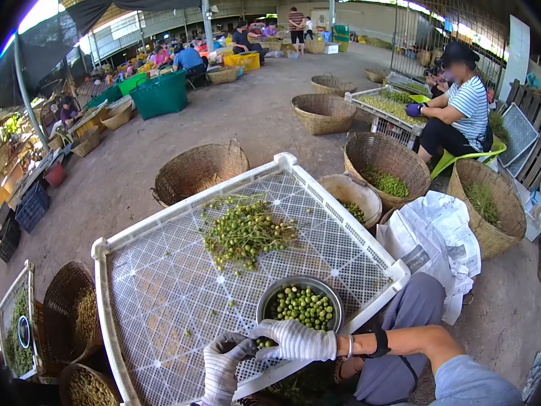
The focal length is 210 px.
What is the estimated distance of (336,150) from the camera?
1.466 m

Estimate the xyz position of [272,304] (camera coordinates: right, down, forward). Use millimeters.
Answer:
(3, 234, 439)

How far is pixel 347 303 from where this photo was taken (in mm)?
444

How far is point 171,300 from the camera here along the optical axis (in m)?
0.471

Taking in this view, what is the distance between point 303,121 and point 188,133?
1.066 m

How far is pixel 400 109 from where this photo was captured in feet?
4.180

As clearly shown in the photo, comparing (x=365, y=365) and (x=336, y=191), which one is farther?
(x=336, y=191)

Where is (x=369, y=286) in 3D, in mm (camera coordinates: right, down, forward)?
(256, 217, 465)

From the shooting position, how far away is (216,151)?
1.236m

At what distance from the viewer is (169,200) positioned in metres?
1.090

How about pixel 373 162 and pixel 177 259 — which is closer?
pixel 177 259

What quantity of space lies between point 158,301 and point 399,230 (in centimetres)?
88.2

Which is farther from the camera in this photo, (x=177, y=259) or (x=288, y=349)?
(x=177, y=259)

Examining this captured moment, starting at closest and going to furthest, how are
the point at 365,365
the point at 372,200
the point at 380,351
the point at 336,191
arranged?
1. the point at 380,351
2. the point at 365,365
3. the point at 372,200
4. the point at 336,191

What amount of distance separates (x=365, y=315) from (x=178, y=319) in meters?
0.459

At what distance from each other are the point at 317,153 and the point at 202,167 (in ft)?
2.593

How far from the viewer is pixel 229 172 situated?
125.6cm

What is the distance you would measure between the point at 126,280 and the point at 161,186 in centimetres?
67.1

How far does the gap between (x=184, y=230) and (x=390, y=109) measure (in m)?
1.528

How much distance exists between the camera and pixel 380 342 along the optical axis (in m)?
0.274

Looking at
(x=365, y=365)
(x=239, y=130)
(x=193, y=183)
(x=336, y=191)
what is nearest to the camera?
(x=365, y=365)

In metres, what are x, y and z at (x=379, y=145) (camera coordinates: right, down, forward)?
(0.715, -0.386, 1.200)

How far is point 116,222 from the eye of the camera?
1.099 m
